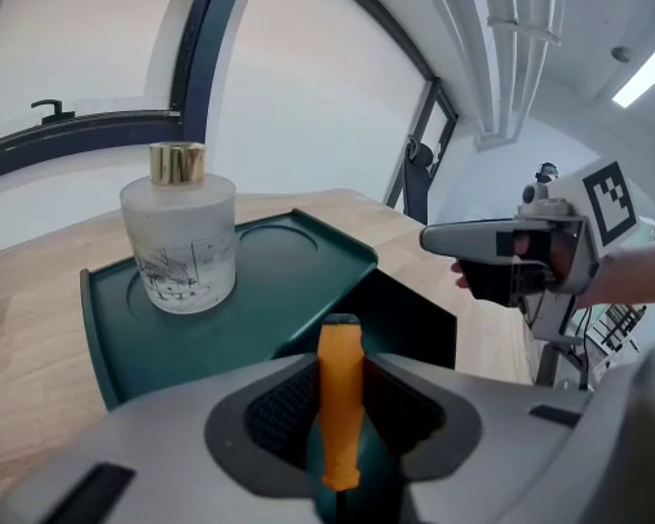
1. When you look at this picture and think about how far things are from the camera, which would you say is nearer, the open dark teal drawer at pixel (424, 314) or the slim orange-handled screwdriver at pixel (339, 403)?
The slim orange-handled screwdriver, by the look of it.
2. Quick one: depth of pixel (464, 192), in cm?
About 200.1 cm.
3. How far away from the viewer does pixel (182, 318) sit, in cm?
That's 10.0 cm.
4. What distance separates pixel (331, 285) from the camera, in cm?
It's about 16.2 cm away.
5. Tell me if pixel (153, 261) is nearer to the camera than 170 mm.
Yes.
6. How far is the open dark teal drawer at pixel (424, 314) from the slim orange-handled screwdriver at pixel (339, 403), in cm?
Straight line: 14.4 cm.
